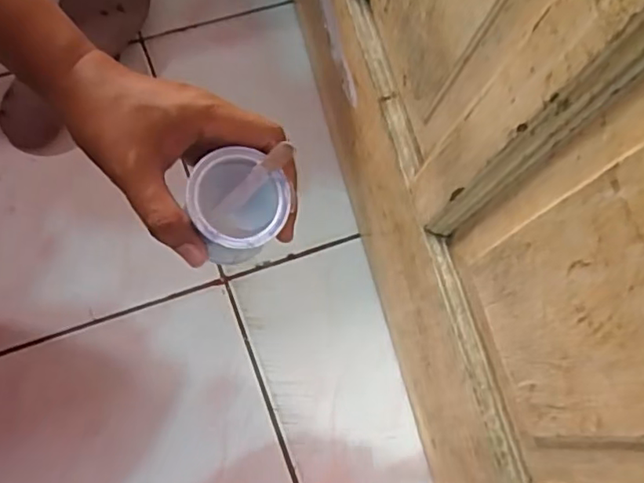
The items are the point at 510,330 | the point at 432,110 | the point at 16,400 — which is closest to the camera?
the point at 510,330

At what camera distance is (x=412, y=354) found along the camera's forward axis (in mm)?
529

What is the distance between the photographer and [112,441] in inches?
20.72

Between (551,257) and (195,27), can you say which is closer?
(551,257)

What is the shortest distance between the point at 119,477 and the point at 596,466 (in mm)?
384

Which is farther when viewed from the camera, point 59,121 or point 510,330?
point 59,121

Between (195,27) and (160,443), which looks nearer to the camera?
(160,443)

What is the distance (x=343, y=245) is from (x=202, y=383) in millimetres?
195

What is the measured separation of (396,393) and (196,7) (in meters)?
0.486

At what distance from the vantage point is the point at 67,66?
0.301m

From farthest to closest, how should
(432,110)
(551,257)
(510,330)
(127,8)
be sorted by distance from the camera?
1. (127,8)
2. (432,110)
3. (510,330)
4. (551,257)

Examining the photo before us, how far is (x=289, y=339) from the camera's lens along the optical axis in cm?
56.7

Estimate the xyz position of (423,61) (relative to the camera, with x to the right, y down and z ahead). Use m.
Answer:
(0.070, -0.127, 0.412)

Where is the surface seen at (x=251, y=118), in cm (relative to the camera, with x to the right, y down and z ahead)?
(-4.0, -6.9, 31.8)

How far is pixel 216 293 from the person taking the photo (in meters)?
0.561

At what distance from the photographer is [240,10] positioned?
0.675 m

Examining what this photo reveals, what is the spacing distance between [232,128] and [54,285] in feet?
1.085

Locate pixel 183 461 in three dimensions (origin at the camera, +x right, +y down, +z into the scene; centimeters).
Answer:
(-12.7, 19.9, 52.7)

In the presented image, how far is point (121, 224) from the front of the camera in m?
0.566

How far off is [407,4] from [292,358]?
1.077ft

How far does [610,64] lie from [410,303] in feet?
0.956

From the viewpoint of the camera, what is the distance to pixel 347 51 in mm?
534

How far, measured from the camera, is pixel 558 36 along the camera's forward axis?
27.0 cm
